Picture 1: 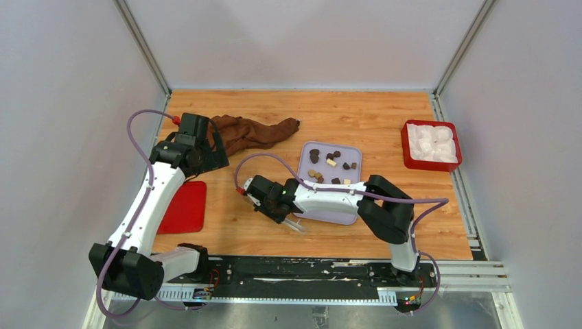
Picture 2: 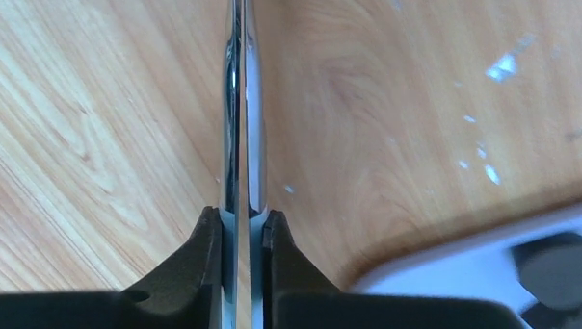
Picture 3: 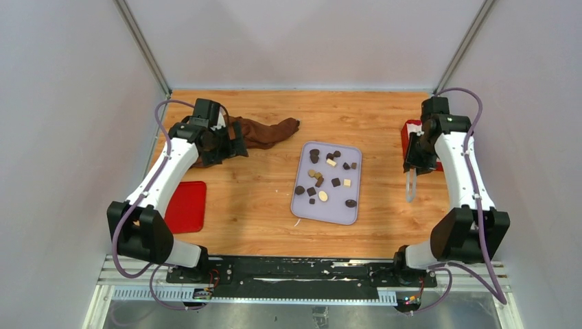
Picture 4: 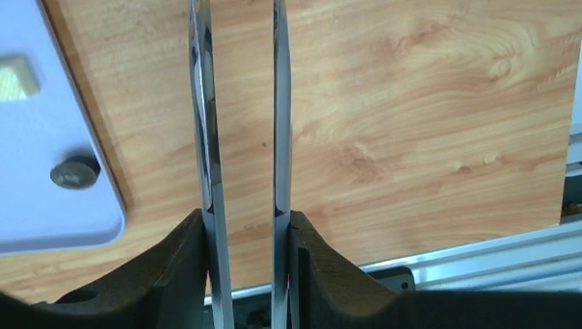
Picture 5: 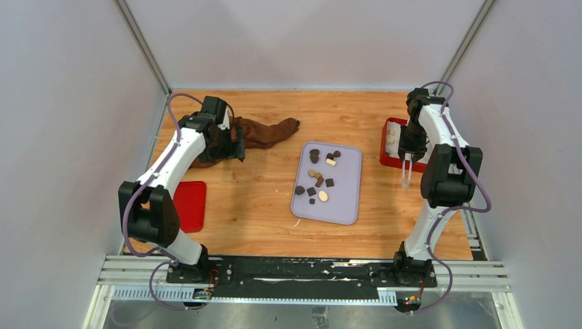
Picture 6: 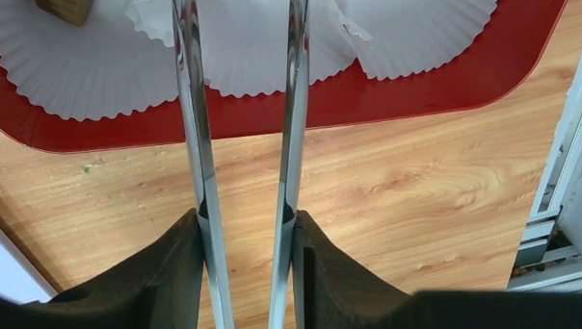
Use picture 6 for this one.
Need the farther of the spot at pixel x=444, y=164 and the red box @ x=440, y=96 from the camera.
spot at pixel x=444, y=164
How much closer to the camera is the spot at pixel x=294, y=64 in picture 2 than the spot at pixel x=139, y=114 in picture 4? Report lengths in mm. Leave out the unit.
159
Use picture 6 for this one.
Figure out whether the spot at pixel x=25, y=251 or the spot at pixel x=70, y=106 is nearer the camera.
spot at pixel x=70, y=106
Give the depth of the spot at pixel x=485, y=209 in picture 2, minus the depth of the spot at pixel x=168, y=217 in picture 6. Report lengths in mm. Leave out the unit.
-83
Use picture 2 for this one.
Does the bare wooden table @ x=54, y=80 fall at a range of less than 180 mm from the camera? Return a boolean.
True
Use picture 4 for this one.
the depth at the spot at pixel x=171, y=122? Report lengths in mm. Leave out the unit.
302
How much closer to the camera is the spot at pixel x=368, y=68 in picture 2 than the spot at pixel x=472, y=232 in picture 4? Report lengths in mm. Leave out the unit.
236
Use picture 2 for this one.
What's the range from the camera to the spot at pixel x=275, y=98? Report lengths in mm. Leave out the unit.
143
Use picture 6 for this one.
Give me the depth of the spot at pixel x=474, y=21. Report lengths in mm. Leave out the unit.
171
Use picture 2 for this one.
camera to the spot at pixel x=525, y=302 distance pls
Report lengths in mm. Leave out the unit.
191
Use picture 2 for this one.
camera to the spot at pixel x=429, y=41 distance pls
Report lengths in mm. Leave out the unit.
140
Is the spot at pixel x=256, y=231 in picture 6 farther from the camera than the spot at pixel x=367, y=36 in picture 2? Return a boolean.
True
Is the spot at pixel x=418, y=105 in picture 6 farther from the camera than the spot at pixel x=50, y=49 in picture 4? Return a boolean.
False
